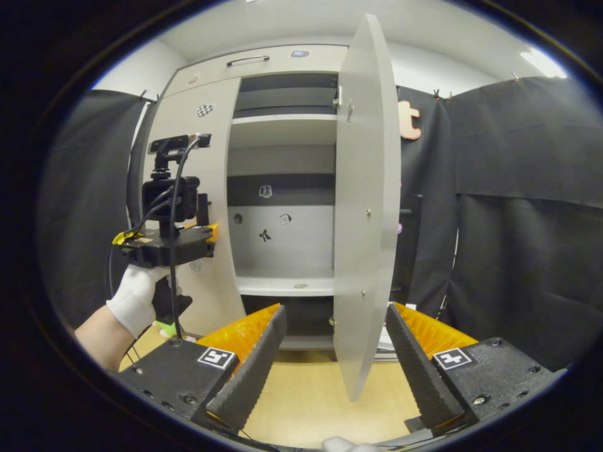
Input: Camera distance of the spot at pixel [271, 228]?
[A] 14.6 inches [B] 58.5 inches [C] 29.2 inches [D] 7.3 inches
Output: [C] 29.2 inches
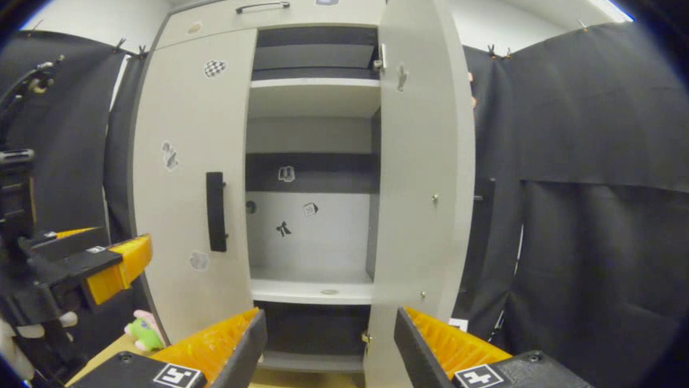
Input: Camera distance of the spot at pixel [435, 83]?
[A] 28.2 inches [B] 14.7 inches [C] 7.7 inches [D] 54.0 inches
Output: [C] 7.7 inches
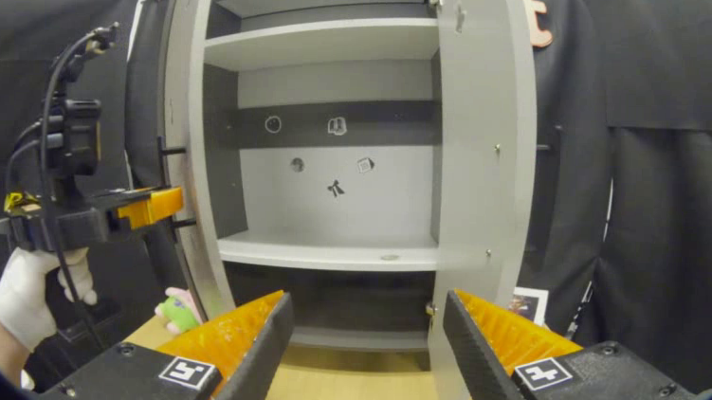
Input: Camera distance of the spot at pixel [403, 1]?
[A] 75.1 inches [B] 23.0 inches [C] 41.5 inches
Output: [B] 23.0 inches
